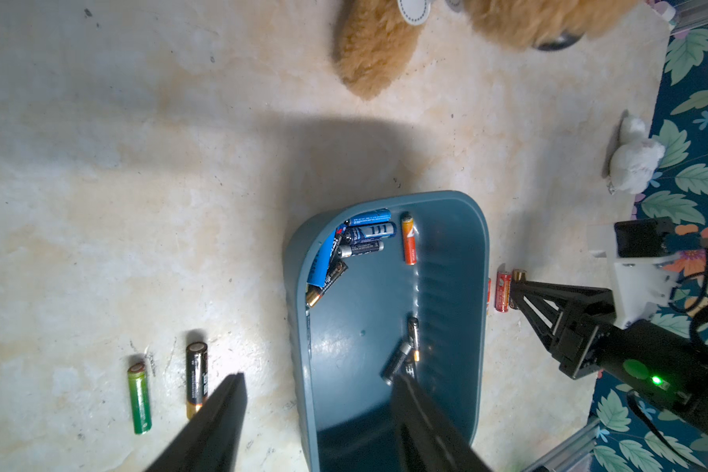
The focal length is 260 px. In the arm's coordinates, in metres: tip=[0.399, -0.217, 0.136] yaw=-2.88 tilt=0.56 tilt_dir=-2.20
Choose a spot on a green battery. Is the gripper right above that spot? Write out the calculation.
Green battery: at (139, 398)
Where the gripper would land: (256, 289)
Gap right in the picture ~ -0.078 m
Gap up in the picture ~ -0.057 m
Picture right, in the arm's axes = (cos(yaw), sin(yaw)) = (cos(-2.88), sin(-2.88)) = (-0.966, -0.259)
Picture up, in the arm's axes = (-sin(yaw), cos(yaw)) = (0.259, -0.966)
Move = gap right * picture right + gap up * picture up = -0.078 * (-0.966, -0.259) + (-0.057) * (0.259, -0.966) = (0.061, 0.075) m
Target = tip + move = (0.399, -0.217) + (0.061, 0.075) = (0.460, -0.142) m
Distance to move = sqrt(0.061**2 + 0.075**2) = 0.097 m
Lined up (within 0.02 m)? 0.097 >= 0.02, so no
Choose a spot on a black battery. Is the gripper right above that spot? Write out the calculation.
Black battery: at (196, 378)
Where the gripper would land: (256, 289)
Gap right in the picture ~ -0.044 m
Gap up in the picture ~ -0.049 m
Picture right, in the arm's axes = (cos(yaw), sin(yaw)) = (cos(-2.88), sin(-2.88)) = (-0.966, -0.259)
Picture up, in the arm's axes = (-sin(yaw), cos(yaw)) = (0.259, -0.966)
Move = gap right * picture right + gap up * picture up = -0.044 * (-0.966, -0.259) + (-0.049) * (0.259, -0.966) = (0.030, 0.059) m
Target = tip + move = (0.399, -0.217) + (0.030, 0.059) = (0.429, -0.158) m
Distance to move = sqrt(0.030**2 + 0.059**2) = 0.066 m
Lined up (within 0.02 m)? 0.066 >= 0.02, so no
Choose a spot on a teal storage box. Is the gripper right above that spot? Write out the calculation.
Teal storage box: at (366, 319)
Where the gripper would land: (256, 289)
Gap right in the picture ~ 0.099 m
Gap up in the picture ~ -0.041 m
Picture right, in the arm's axes = (cos(yaw), sin(yaw)) = (cos(-2.88), sin(-2.88)) = (-0.966, -0.259)
Picture up, in the arm's axes = (-sin(yaw), cos(yaw)) = (0.259, -0.966)
Move = gap right * picture right + gap up * picture up = 0.099 * (-0.966, -0.259) + (-0.041) * (0.259, -0.966) = (-0.106, 0.014) m
Target = tip + move = (0.399, -0.217) + (-0.106, 0.014) = (0.293, -0.203) m
Distance to move = sqrt((-0.106)**2 + 0.014**2) = 0.107 m
Lined up (within 0.02 m)? 0.107 >= 0.02, so no
